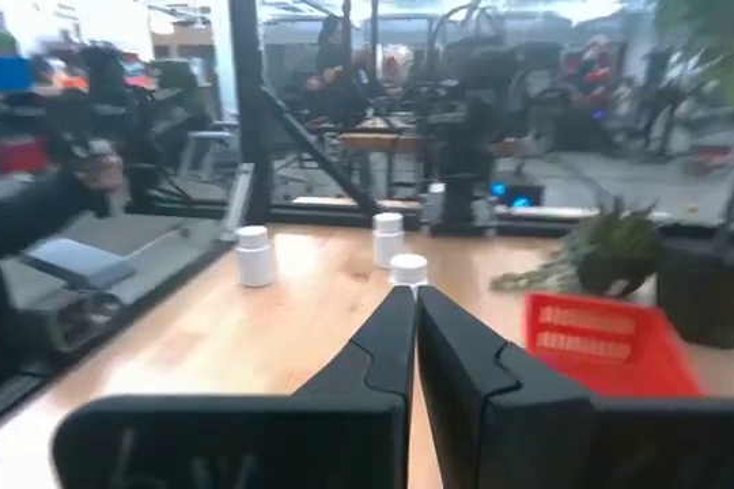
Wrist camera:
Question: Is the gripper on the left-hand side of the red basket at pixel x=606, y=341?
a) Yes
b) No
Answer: a

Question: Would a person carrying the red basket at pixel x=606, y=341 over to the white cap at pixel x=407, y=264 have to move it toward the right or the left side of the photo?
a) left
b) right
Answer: a

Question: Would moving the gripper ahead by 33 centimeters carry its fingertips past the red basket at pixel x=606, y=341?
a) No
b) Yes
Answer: b

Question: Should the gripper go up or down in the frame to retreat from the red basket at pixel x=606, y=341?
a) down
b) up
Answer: b

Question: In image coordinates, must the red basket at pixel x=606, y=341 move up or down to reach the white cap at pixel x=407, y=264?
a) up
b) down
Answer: a

